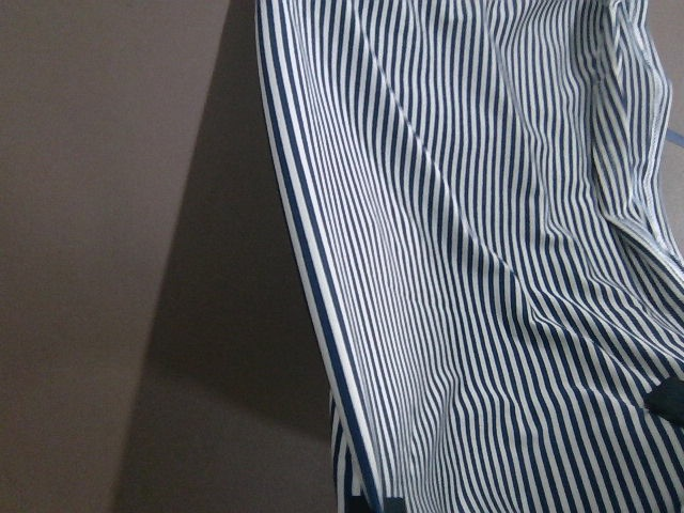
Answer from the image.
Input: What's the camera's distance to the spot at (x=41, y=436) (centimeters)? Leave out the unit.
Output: 28.8
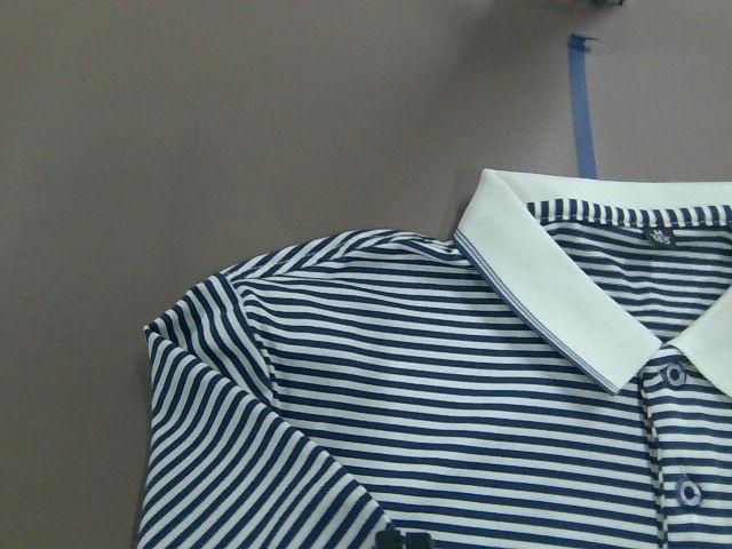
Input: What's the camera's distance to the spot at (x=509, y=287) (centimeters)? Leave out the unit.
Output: 24.7
